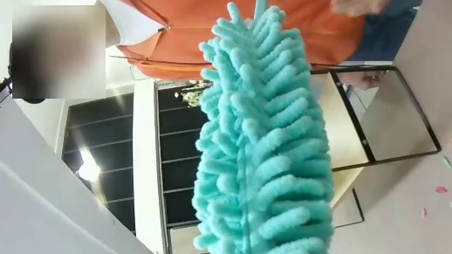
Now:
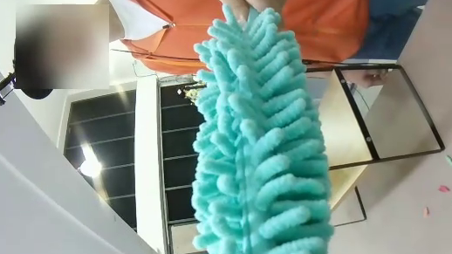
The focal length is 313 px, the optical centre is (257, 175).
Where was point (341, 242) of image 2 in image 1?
[340, 243]
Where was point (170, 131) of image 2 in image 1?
[168, 134]
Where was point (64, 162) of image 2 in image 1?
[62, 166]
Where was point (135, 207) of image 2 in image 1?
[134, 210]
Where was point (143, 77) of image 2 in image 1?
[140, 80]
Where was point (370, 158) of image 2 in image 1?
[366, 160]
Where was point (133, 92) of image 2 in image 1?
[130, 95]
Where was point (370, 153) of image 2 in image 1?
[366, 155]
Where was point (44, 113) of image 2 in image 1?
[41, 118]
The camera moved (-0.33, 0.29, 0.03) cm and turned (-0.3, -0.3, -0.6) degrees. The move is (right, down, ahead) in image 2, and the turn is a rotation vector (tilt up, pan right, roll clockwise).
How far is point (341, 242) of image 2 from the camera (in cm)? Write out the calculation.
Match in image 1: (340, 243)
Lens distortion: small
With the camera's turn undone = (340, 243) rotated by (0.3, 0.3, 0.6) degrees = (341, 242)
Parallax in x = 341 - 341 = 0 px, too small to triangulate
Depth by eye ≈ 107.1 cm
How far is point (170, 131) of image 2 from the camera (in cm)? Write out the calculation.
Match in image 1: (168, 134)
Lens distortion: small
With the camera's turn undone = (168, 134) rotated by (0.3, 0.3, 0.6) degrees = (170, 131)
Parallax in x = 170 - 170 = 0 px, too small to triangulate
Depth by eye ≈ 672.3 cm
